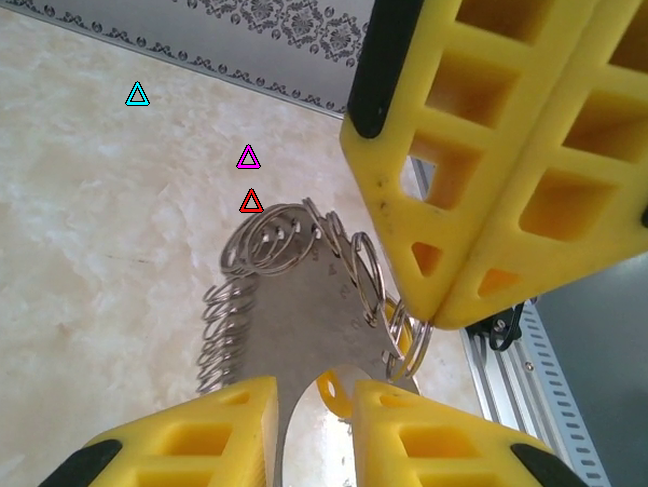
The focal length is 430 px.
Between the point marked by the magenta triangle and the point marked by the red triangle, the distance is 2.7 in.
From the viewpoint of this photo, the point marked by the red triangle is 17.6 in away.
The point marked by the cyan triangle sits 18.9 in from the camera.
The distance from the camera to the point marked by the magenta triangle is 19.2 in.
